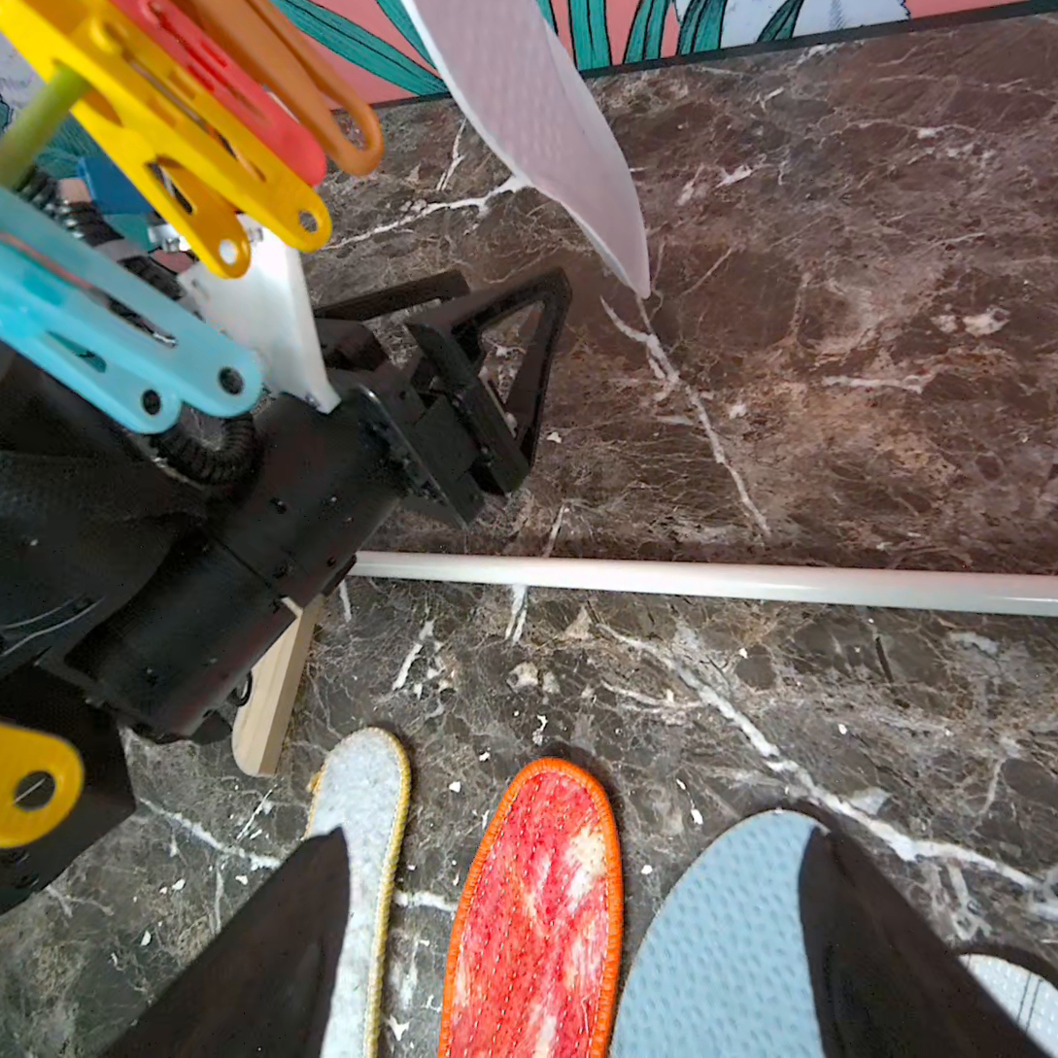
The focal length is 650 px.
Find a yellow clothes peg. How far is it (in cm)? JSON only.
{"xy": [196, 161], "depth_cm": 12.1}
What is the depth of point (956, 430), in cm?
27.7
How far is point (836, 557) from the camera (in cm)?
27.9
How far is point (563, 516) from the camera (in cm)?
34.4
